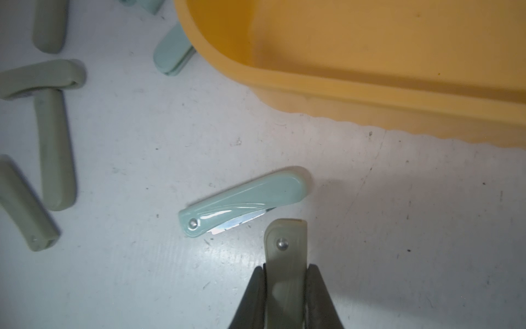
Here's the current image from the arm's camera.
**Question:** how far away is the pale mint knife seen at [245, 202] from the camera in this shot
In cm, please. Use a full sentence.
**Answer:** The estimated depth of the pale mint knife seen at [245, 202] from the camera is 13cm.

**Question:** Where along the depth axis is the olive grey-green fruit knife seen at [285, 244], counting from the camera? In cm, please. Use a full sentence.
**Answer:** The range from the camera to the olive grey-green fruit knife seen at [285, 244] is 8cm.

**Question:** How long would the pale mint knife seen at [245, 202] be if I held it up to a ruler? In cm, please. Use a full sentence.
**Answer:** The estimate for the length of the pale mint knife seen at [245, 202] is 10cm.

